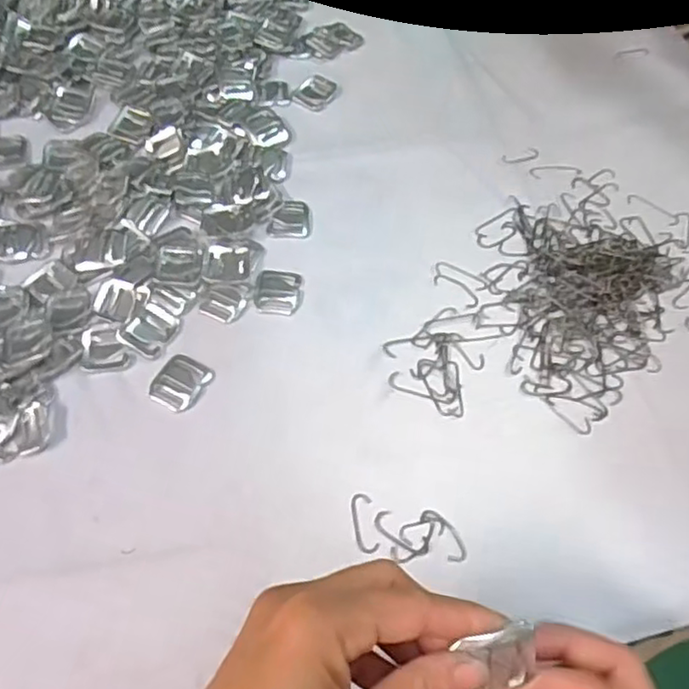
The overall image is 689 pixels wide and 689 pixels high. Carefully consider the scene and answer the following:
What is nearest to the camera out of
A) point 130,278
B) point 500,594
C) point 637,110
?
point 500,594

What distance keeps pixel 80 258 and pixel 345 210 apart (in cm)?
19.5

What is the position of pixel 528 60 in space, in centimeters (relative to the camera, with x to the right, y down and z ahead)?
(17.1, -26.3, 61.0)

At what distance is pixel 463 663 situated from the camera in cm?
23.1

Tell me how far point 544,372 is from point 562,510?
92 mm

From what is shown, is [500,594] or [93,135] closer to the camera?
[500,594]

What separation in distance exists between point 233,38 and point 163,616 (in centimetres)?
47.8

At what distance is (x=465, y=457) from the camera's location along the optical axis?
39.8 cm

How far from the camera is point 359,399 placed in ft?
1.355

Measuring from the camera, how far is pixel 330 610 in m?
0.213

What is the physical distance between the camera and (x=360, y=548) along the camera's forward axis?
365 millimetres

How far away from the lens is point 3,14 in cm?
59.4

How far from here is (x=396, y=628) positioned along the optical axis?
8.62 inches

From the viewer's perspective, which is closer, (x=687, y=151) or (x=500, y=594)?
(x=500, y=594)

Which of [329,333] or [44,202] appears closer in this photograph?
[329,333]

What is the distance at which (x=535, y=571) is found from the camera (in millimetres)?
365

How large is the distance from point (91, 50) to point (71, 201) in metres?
0.178

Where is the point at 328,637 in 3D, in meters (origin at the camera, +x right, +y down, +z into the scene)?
(-0.005, 0.092, 0.207)

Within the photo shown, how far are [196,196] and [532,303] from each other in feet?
0.844

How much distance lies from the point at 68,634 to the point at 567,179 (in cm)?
46.9

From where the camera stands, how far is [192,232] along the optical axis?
1.551 feet

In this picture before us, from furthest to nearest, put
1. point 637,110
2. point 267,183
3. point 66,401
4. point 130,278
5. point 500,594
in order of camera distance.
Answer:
point 637,110
point 267,183
point 130,278
point 66,401
point 500,594

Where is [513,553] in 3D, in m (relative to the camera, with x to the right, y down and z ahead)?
(0.095, 0.117, 0.369)
